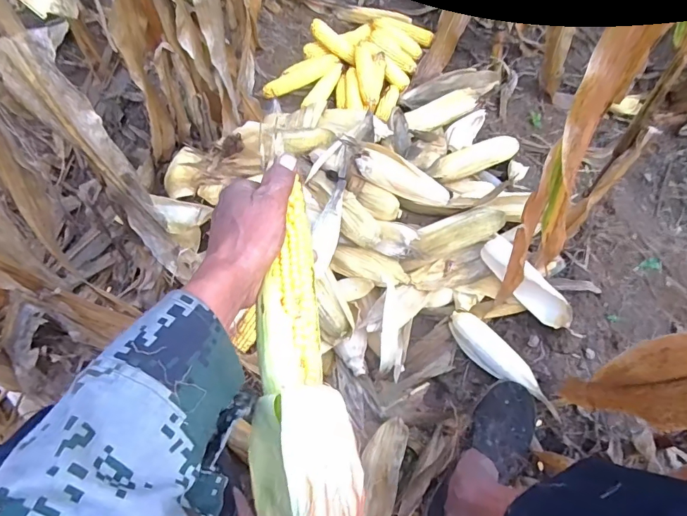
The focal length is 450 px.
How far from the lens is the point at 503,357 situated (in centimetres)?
81.8

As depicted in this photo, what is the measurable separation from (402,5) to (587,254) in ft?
3.538

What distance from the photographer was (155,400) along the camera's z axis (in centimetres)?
27.1

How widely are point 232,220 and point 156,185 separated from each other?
31.17 inches

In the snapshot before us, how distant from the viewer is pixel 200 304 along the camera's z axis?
318 mm

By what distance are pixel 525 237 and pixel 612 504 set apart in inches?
16.00

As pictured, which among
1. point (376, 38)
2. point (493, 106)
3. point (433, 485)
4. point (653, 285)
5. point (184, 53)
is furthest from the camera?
point (376, 38)

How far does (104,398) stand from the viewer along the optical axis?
26.2cm

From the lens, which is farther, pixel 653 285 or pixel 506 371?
pixel 653 285

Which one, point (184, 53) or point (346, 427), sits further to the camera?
point (184, 53)

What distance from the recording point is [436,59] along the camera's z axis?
130.1cm

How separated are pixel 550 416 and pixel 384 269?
15.47 inches

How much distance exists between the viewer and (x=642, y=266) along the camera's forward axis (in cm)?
100.6

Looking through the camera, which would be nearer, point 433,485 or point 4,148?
point 4,148

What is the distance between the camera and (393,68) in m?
1.304

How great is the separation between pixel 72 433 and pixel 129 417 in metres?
0.029

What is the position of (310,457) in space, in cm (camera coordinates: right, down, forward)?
(-2.3, 13.5, 30.4)

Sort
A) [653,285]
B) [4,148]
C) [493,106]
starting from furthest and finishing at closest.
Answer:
[493,106] > [653,285] > [4,148]

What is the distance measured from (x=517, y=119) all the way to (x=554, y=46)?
193 millimetres

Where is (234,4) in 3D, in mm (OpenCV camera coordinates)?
(-259, -598, 1059)

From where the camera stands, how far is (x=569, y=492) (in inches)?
19.81

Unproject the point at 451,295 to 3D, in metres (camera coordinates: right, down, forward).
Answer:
(0.220, 0.075, 0.913)

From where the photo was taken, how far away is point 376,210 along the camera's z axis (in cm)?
89.6
